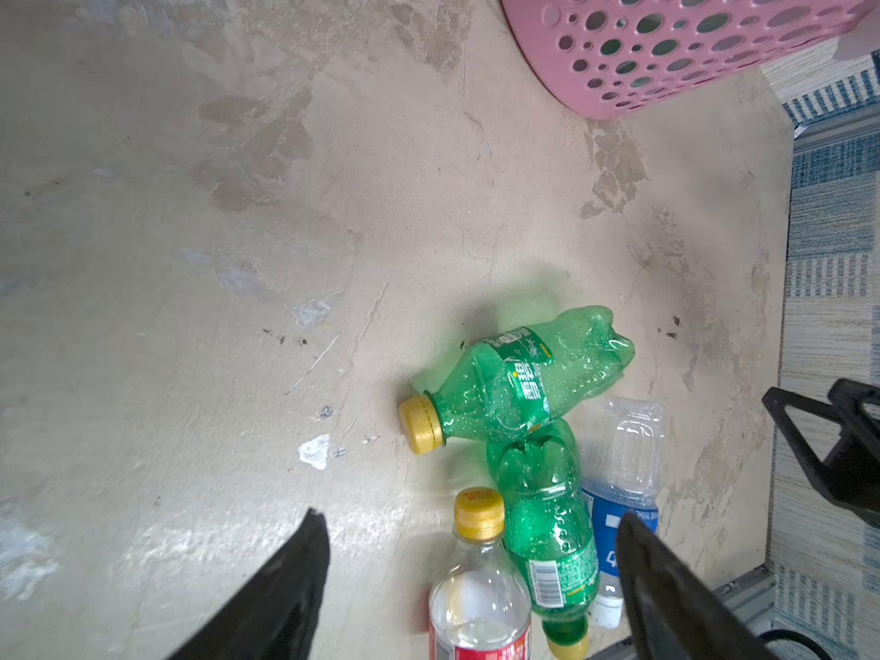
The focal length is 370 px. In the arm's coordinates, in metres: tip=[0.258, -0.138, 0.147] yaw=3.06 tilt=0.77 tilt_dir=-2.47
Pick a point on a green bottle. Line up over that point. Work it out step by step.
Green bottle: at (549, 534)
Spot straight below the gripper: (326, 427)
Offset right in the image ~ 0.118 m
Offset up in the image ~ -0.070 m
Image right, in the arm's axes = (cos(yaw), sin(yaw)) = (cos(3.06), sin(3.06)) = (-0.997, 0.082)
Image up, in the arm's axes = (-sin(yaw), cos(yaw)) = (-0.082, -0.997)
Move = offset right * image right + offset up * image up = 0.118 * (-0.997, 0.082) + (-0.070) * (-0.082, -0.997) = (-0.112, 0.079) m
Goal = tip + move = (0.258, -0.138) + (-0.112, 0.079) = (0.146, -0.059) m
Length of the move = sqrt((-0.112)**2 + 0.079**2) = 0.137 m
Lined up to begin with (within 0.02 m)? 0.137 >= 0.02, so no
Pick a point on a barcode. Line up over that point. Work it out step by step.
Barcode: at (542, 569)
Spot straight below the gripper: (326, 427)
Offset right in the image ~ 0.117 m
Offset up in the image ~ -0.091 m
Image right, in the arm's axes = (cos(yaw), sin(yaw)) = (cos(3.06), sin(3.06)) = (-0.997, 0.082)
Image up, in the arm's axes = (-sin(yaw), cos(yaw)) = (-0.082, -0.997)
Move = offset right * image right + offset up * image up = 0.117 * (-0.997, 0.082) + (-0.091) * (-0.082, -0.997) = (-0.109, 0.100) m
Goal = tip + move = (0.258, -0.138) + (-0.109, 0.100) = (0.149, -0.038) m
Length of the move = sqrt((-0.109)**2 + 0.100**2) = 0.148 m
Lined up to begin with (within 0.02 m)? 0.148 >= 0.02, so no
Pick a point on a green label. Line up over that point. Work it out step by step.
Green label: at (523, 351)
Spot straight below the gripper: (326, 427)
Offset right in the image ~ 0.100 m
Offset up in the image ~ 0.036 m
Image right, in the arm's axes = (cos(yaw), sin(yaw)) = (cos(3.06), sin(3.06)) = (-0.997, 0.082)
Image up, in the arm's axes = (-sin(yaw), cos(yaw)) = (-0.082, -0.997)
Move = offset right * image right + offset up * image up = 0.100 * (-0.997, 0.082) + 0.036 * (-0.082, -0.997) = (-0.103, -0.028) m
Goal = tip + move = (0.258, -0.138) + (-0.103, -0.028) = (0.155, -0.166) m
Length of the move = sqrt((-0.103)**2 + (-0.028)**2) = 0.107 m
Lined up to begin with (within 0.02 m)? 0.107 >= 0.02, so no
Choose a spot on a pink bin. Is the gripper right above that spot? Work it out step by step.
Pink bin: at (615, 56)
Spot straight below the gripper: (326, 427)
Offset right in the image ~ 0.161 m
Offset up in the image ~ 0.216 m
Image right, in the arm's axes = (cos(yaw), sin(yaw)) = (cos(3.06), sin(3.06)) = (-0.997, 0.082)
Image up, in the arm's axes = (-sin(yaw), cos(yaw)) = (-0.082, -0.997)
Move = offset right * image right + offset up * image up = 0.161 * (-0.997, 0.082) + 0.216 * (-0.082, -0.997) = (-0.178, -0.202) m
Goal = tip + move = (0.258, -0.138) + (-0.178, -0.202) = (0.080, -0.340) m
Length of the move = sqrt((-0.178)**2 + (-0.202)**2) = 0.269 m
Lined up (within 0.02 m)? 0.269 >= 0.02, so no
